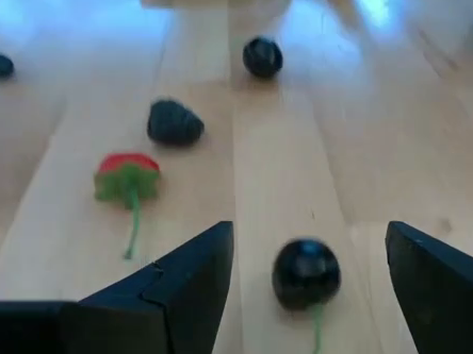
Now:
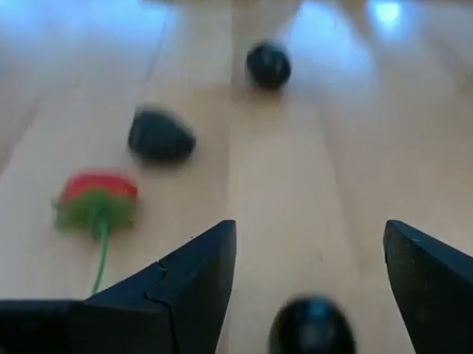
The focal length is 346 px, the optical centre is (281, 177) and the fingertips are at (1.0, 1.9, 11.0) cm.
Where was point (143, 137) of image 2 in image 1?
[159, 124]
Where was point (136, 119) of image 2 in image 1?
[152, 109]
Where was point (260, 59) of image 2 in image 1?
[255, 52]
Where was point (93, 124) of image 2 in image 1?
[114, 116]
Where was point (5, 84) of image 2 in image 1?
[34, 86]
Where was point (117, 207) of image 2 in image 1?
[145, 181]
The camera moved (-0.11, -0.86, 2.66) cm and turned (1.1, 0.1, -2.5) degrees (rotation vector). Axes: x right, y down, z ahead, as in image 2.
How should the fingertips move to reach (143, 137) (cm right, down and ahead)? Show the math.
In image 1: (159, 124)
Lens distortion: small
With the camera's turn undone = (159, 124) rotated by (-1.1, -0.1, 2.5) degrees = (161, 125)
Parallax in x = 161 - 143 = 18 px
Pixels from centre = 161 - 281 = -120 px
Depth = (focal length * move right - pixels from centre * move ahead) / parallax = (346 * (-0.11) - (-120) * 2.66) / 18 = (-38.06 - (-319.2)) / 18 = 281.14 / 18 = 15.6 cm
Right of the camera = (x - centre x) * depth / focal length = (143 - 281) * 15.6 / 346 = -6.2 cm
Down from the camera = (y - centre y) * depth / focal length = (137 - 177) * 15.6 / 346 = -1.8 cm
From the fingertips = (right, down, depth) - fingertips = (-6.2, -1.8, 15.6) - (1.0, 1.9, 11.0) = (-7.2, -3.7, 4.6) cm
If I closed now, would that point be between the fingertips? no
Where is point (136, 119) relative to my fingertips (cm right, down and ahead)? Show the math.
In image 1: (152, 109)
Lens distortion: small
With the camera's turn undone = (152, 109) rotated by (-1.1, -0.1, 2.5) degrees = (155, 110)
Parallax in x = 155 - 136 = 19 px
Pixels from centre = 155 - 281 = -126 px
Depth = (focal length * move right - pixels from centre * move ahead) / parallax = (346 * (-0.11) - (-126) * 2.66) / 19 = (-38.06 - (-335.16)) / 19 = 297.1 / 19 = 15.6 cm
Right of the camera = (x - centre x) * depth / focal length = (136 - 281) * 15.6 / 346 = -6.5 cm
Down from the camera = (y - centre y) * depth / focal length = (119 - 177) * 15.6 / 346 = -2.6 cm
From the fingertips = (right, down, depth) - fingertips = (-6.5, -2.6, 15.6) - (1.0, 1.9, 11.0) = (-7.5, -4.5, 4.6) cm
If I closed now, would that point be between the fingertips? no
